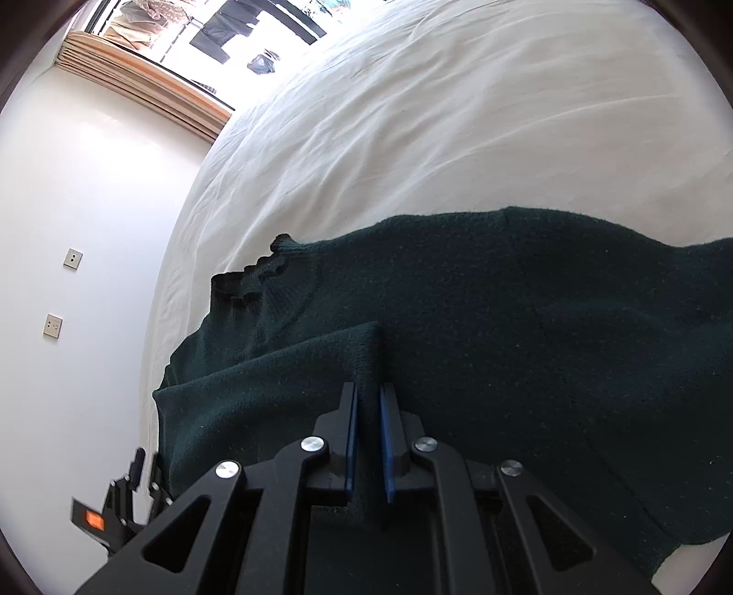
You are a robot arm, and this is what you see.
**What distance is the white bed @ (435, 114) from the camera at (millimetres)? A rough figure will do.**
178 millimeters

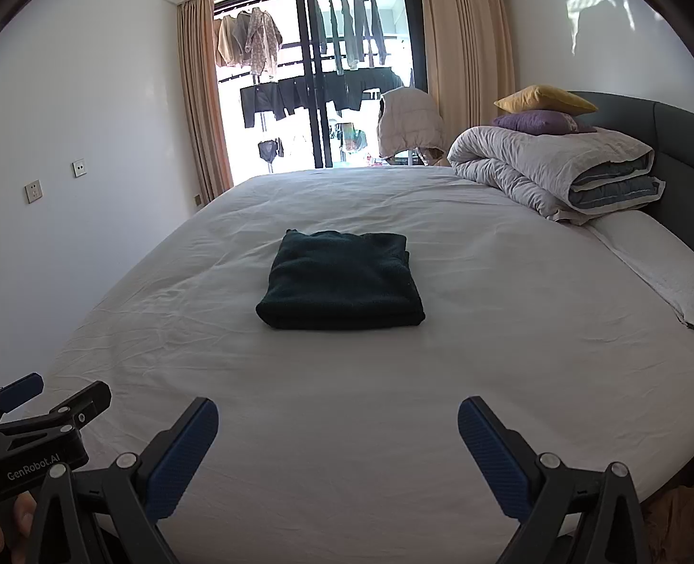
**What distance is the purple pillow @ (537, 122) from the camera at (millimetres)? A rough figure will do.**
911 millimeters

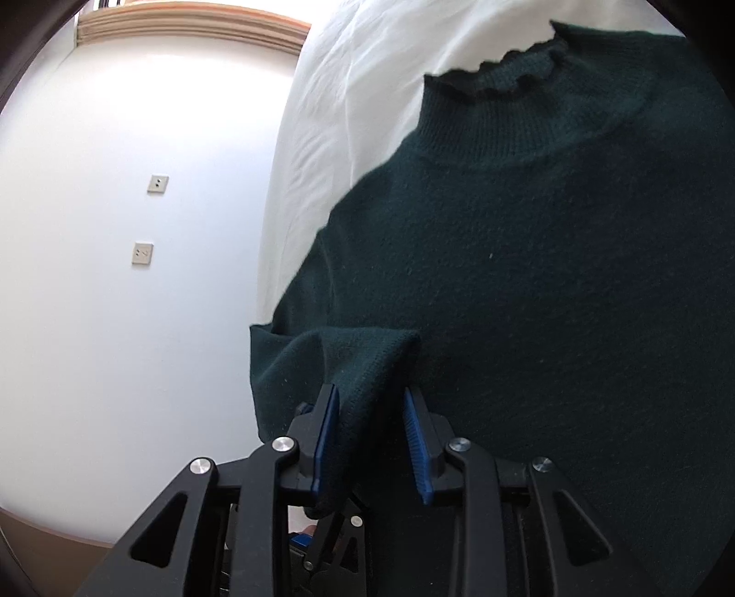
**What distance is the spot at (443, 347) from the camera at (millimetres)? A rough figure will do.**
136 millimeters

